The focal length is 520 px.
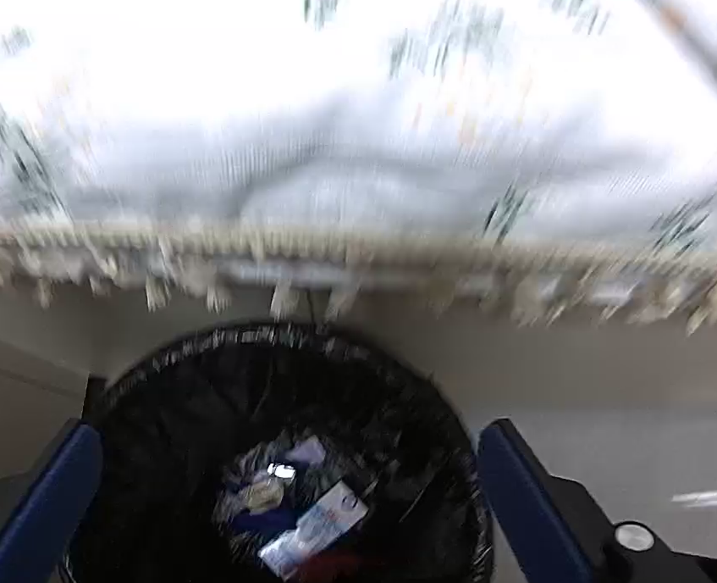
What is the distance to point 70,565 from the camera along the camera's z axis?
0.270 metres

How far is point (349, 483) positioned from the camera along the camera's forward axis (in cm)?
48.9

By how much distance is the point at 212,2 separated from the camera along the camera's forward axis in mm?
136

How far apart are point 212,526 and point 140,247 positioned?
0.406 m

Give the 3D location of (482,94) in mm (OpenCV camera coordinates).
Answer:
(31, -48, 120)

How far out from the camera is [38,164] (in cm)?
13.1

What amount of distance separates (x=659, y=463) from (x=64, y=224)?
1.097 metres

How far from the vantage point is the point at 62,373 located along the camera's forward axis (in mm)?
742

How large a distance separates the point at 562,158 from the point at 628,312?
0.138m

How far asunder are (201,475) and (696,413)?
99.5cm

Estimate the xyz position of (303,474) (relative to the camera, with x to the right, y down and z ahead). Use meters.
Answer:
(-0.052, 0.182, 0.496)

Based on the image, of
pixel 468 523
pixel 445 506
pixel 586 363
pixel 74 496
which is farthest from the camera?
pixel 586 363

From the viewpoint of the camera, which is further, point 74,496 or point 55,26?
point 55,26

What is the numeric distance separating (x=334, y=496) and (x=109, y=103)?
1.433 feet

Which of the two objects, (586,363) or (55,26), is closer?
(55,26)

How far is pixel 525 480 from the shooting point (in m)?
0.094

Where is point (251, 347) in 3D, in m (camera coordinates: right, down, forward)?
(-0.069, 0.036, 0.332)

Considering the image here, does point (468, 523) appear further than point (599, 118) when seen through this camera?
Yes

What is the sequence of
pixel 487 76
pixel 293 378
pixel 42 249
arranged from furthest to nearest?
pixel 293 378
pixel 42 249
pixel 487 76

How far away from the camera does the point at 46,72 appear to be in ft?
0.409

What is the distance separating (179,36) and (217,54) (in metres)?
0.015

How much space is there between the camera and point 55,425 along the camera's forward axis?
0.728 metres

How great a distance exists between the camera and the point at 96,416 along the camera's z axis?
0.304 metres
